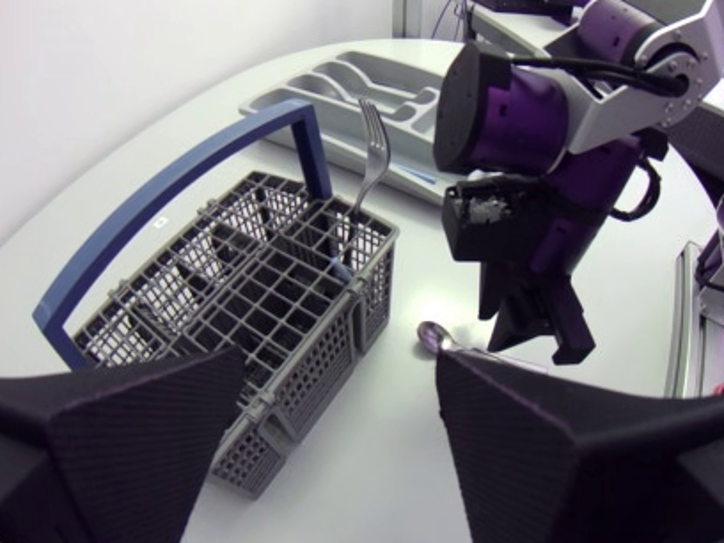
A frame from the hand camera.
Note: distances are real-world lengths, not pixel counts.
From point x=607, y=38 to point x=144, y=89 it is 74.4 cm.
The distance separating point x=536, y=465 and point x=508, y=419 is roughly 1.3 cm.
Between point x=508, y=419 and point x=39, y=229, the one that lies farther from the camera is point x=39, y=229.
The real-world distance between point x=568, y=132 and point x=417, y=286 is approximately 25.2 cm.
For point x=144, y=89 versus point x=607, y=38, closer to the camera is point x=607, y=38.
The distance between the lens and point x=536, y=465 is 5.2 cm.
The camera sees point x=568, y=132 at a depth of 17.2 cm.
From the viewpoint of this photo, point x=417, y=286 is 40.4 cm away.
